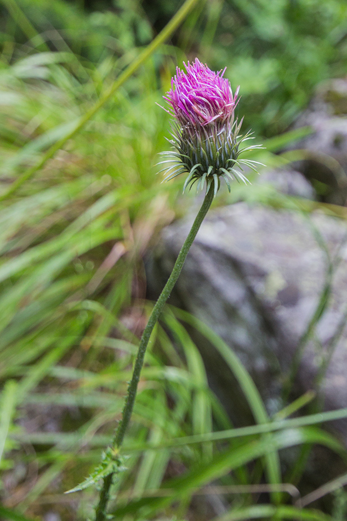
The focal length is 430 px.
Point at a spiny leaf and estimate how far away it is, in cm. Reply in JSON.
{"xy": [103, 469], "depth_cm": 13.2}
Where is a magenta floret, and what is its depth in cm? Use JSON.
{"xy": [201, 96], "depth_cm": 12.5}
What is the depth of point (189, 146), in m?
0.127
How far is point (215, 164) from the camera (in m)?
0.125
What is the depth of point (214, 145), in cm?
12.3
